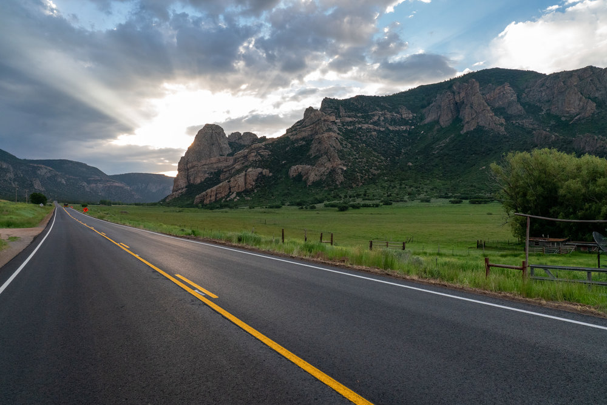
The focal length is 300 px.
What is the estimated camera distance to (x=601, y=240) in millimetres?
10336

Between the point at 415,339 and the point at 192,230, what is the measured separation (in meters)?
28.3

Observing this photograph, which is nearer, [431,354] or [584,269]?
[431,354]

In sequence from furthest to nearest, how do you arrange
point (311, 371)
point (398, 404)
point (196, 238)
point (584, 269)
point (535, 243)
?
point (535, 243) → point (196, 238) → point (584, 269) → point (311, 371) → point (398, 404)

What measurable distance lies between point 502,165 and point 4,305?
159ft

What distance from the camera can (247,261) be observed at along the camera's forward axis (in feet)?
41.5

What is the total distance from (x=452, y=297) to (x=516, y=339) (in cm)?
256

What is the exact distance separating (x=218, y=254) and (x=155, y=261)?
3183mm

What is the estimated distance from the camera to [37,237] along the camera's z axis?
23.8m

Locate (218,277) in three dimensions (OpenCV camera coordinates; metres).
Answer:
(-2.63, 2.32, 9.26)

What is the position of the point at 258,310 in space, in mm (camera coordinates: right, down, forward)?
(-902, 2155, 5941)

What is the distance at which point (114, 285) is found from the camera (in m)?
8.30

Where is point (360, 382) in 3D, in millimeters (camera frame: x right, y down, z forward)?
(641, 2036, 3365)

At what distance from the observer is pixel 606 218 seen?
28.4 metres

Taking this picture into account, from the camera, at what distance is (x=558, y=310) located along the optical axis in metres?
6.20

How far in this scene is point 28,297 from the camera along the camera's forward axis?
23.4 ft

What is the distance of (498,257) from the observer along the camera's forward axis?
25.5 metres

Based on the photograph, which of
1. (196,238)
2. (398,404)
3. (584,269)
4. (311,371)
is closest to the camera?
(398,404)

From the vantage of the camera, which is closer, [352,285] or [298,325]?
[298,325]

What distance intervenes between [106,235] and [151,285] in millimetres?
20548

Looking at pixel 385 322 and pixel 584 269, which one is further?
pixel 584 269

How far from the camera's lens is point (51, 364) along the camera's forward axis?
3.92 metres

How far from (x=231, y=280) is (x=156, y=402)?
5.79m
